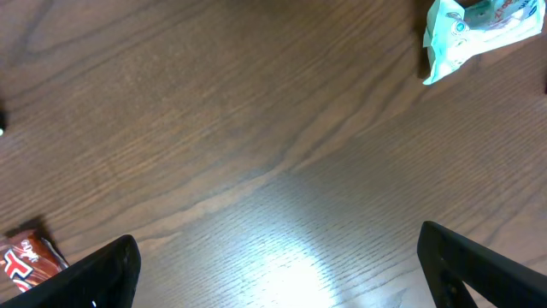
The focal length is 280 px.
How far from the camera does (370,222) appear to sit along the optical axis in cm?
30.4

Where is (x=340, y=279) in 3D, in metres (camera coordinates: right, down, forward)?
(0.079, 0.143, 0.312)

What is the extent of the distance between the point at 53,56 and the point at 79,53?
27 mm

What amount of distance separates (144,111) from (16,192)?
0.17 meters

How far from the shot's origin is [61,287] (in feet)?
0.20

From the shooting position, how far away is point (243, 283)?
31.3 centimetres

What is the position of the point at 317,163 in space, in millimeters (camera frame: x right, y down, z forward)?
(50, 12, 297)

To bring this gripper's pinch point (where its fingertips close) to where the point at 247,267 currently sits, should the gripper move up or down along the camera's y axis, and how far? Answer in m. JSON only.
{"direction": "down", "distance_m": 0.094}

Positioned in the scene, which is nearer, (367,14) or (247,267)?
(367,14)

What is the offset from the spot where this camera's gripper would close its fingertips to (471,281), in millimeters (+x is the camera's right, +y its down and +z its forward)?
(51, -2, -25)

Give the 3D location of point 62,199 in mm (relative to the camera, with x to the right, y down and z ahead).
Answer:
(-229, 52, 302)

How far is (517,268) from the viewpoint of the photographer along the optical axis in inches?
2.52

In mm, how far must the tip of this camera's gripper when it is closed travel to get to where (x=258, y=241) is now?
222

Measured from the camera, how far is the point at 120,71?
11.27 inches

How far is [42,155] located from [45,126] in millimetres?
32

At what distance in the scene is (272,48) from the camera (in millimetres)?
283

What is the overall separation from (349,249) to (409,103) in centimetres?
17.0

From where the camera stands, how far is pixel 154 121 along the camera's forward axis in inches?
11.51

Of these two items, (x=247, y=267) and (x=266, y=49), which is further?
(x=247, y=267)

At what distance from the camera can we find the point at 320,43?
0.28 metres

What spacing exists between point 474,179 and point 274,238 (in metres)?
0.23

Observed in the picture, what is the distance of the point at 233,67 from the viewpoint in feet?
0.94

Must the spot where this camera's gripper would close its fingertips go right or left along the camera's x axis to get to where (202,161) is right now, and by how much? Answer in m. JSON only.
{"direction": "left", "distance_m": 0.073}

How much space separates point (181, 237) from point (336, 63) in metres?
0.25

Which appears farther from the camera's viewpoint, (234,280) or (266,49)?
(234,280)
